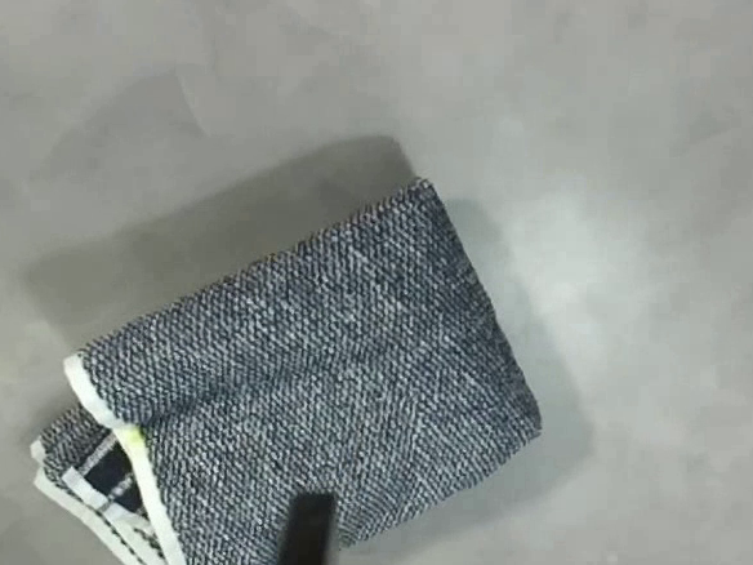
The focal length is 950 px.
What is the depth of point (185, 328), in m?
0.392
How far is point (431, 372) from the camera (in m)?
0.414
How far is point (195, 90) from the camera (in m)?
0.416
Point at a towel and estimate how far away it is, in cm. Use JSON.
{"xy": [315, 379], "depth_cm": 41.4}
